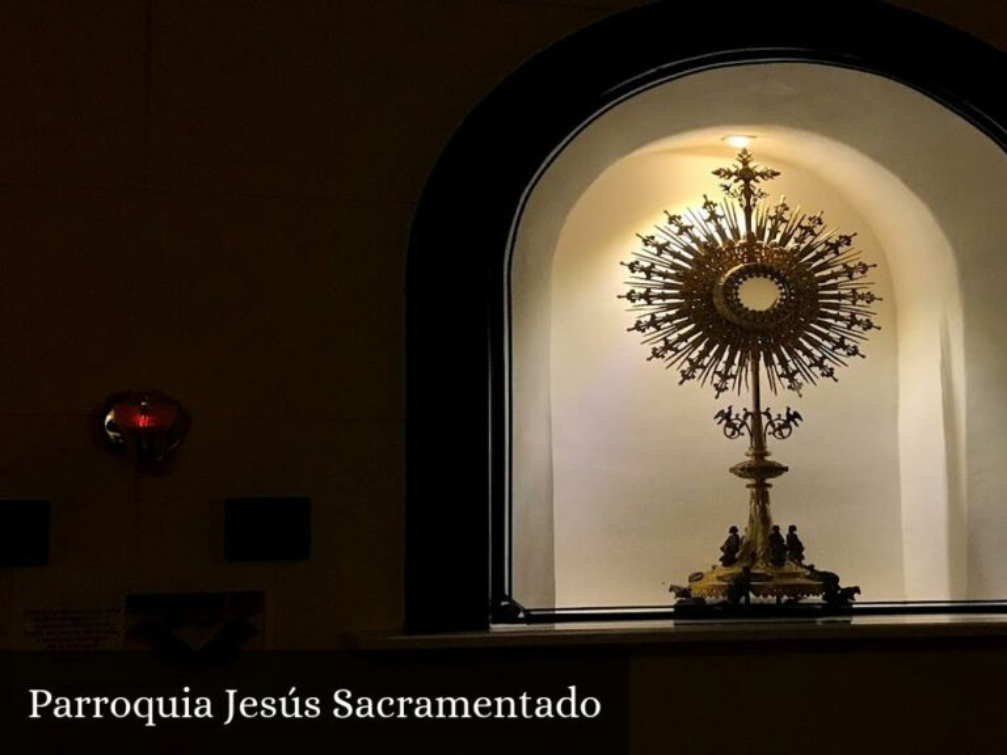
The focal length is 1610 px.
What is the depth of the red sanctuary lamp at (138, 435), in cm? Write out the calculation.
Endpoints: (96, 427), (190, 427)
Physical size: about 14.1 cm
Size in the image = 190 - 96 = 94 px
Depth = focal length * physical size / size in the image = 1610 * 14.1 / 94 = 241.5 cm
